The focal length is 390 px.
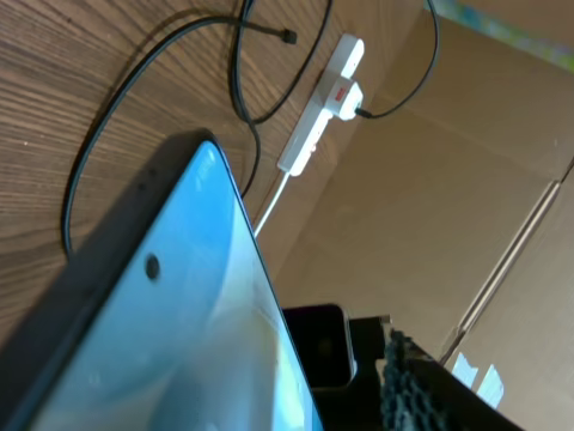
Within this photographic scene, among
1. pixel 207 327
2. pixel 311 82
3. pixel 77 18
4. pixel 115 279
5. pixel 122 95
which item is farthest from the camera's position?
pixel 311 82

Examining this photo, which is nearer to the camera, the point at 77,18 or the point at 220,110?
the point at 77,18

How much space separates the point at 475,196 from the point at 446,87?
0.259 metres

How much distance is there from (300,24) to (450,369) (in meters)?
0.836

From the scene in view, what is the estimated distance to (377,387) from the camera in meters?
0.190

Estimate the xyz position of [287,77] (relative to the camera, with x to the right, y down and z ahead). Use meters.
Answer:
(0.001, -0.156, 0.438)

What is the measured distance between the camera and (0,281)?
0.777ft

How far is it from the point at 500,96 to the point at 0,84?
931mm

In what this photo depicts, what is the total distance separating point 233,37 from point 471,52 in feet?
2.474

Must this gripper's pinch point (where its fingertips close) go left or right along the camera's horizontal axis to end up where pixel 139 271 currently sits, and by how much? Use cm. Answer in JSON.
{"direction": "left", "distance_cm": 2.0}

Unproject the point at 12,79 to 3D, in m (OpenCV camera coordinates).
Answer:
(-0.127, -0.063, 0.183)

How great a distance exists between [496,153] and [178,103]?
0.791 m

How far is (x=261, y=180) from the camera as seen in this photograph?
1.771 ft

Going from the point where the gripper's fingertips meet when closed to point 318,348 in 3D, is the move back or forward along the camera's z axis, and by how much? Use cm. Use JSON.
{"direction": "forward", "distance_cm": 10.4}

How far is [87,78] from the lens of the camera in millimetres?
217

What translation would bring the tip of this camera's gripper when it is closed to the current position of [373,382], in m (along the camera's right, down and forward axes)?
(0.041, 0.049, 0.096)

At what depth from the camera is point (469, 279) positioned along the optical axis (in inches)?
34.75

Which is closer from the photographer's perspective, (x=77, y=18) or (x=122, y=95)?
(x=77, y=18)

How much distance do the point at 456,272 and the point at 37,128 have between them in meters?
0.879

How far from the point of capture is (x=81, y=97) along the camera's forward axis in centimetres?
22.0

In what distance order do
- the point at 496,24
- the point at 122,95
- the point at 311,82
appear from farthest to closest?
1. the point at 496,24
2. the point at 311,82
3. the point at 122,95

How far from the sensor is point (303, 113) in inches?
21.30

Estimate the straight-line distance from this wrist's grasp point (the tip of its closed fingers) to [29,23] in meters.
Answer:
0.186

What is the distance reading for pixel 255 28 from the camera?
330 millimetres

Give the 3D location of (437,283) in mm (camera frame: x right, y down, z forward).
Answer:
(353, 159, 901)

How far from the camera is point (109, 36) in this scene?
215 mm
